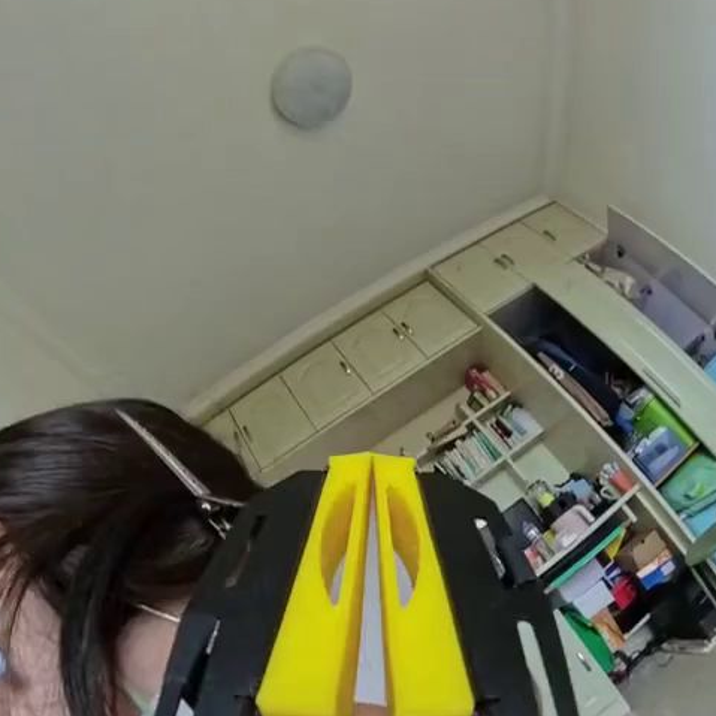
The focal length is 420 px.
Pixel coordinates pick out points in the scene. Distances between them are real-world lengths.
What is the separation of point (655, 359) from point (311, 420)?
8.882 feet

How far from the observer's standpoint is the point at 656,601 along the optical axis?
2070 millimetres

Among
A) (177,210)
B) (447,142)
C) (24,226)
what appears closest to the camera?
(24,226)

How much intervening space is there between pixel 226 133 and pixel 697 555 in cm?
358.9

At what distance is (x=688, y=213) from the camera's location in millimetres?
2629

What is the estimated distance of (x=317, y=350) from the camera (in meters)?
3.664

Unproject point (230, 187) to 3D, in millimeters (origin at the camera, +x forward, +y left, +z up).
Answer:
(2588, 789, 1104)

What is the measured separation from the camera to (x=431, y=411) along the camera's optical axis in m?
3.874

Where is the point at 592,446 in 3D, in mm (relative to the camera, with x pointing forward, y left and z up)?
(2726, -1696, -559)

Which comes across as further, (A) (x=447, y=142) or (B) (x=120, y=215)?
(A) (x=447, y=142)

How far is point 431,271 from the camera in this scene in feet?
12.321

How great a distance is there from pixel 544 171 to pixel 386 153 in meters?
1.759

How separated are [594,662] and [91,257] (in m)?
3.917

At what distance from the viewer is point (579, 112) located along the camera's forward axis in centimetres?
310.6

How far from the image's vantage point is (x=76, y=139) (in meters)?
1.879

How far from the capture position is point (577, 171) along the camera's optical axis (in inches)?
138.45

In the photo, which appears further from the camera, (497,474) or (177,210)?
(497,474)

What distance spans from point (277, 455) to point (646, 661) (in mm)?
3238

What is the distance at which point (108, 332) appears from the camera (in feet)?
8.918

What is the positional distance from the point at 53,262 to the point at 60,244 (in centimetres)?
12.6

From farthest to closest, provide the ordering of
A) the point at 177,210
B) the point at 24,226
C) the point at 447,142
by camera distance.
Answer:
the point at 447,142, the point at 177,210, the point at 24,226

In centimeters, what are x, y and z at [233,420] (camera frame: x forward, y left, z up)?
(345.5, 104.6, -49.4)

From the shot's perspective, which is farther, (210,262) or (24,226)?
(210,262)
